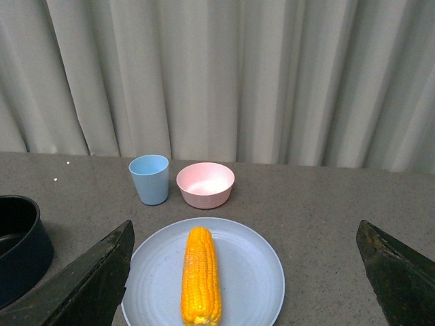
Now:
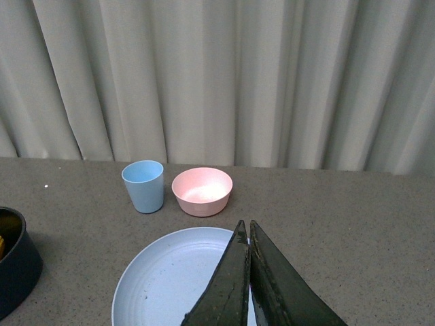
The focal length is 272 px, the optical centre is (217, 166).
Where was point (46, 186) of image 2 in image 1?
[55, 179]
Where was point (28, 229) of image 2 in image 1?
[41, 219]
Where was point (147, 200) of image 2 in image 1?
[152, 192]
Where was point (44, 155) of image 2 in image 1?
[53, 151]
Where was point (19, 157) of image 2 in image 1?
[29, 152]
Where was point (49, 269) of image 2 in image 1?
[60, 256]
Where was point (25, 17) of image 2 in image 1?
[39, 18]
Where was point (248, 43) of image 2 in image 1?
[250, 43]
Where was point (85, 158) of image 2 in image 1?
[93, 154]
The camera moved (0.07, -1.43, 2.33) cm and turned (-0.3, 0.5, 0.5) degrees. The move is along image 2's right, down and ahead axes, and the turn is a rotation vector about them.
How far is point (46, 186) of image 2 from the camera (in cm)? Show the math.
In image 1: (55, 179)
Lens distortion: small
Without the rotation = (55, 179) rotated by (0.3, -0.5, -0.5) degrees = (52, 179)
Disparity in y = 179 − 186 = -7 px, too small to triangulate
Estimated depth ≈ 61.7 cm
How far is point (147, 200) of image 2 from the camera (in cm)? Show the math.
In image 1: (152, 192)
Lens distortion: small
Without the rotation = (152, 192) rotated by (0.3, -0.5, -0.5) degrees = (150, 191)
Disparity in y = 191 − 200 = -9 px, too small to triangulate
Estimated depth ≈ 51.0 cm
